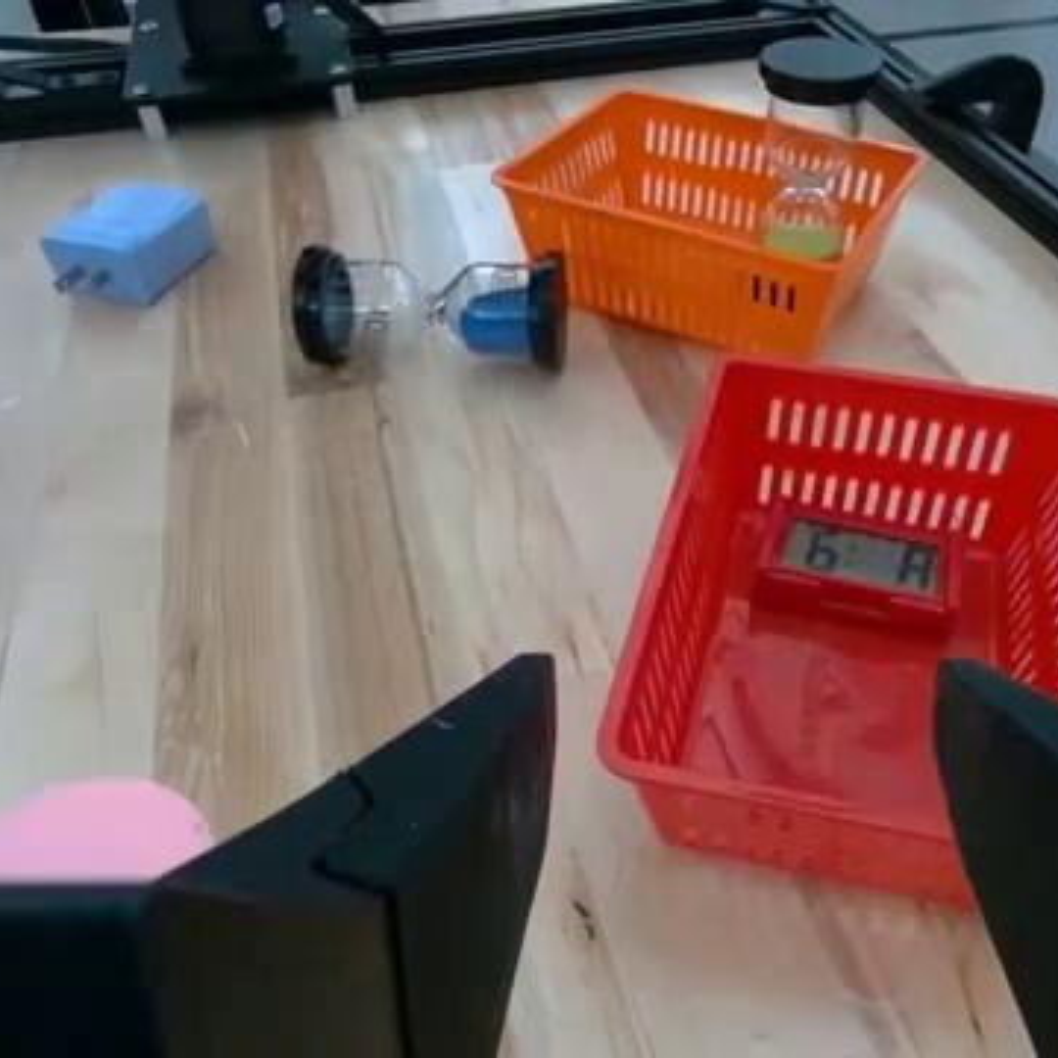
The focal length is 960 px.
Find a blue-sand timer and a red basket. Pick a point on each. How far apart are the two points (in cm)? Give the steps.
Blue-sand timer: pixel (365, 312), depth ≈ 40.7 cm
Red basket: pixel (762, 736), depth ≈ 26.7 cm
Offset across the image ≈ 21.6 cm
Depth offset = 40.7 - 26.7 = 14.0 cm
Straight-line distance = √(offset across the image² + depth offset²) = √(21.6² + 14.0²) = 25.7 cm
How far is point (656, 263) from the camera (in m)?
0.38
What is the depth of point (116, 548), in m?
0.32
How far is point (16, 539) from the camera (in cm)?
31.9
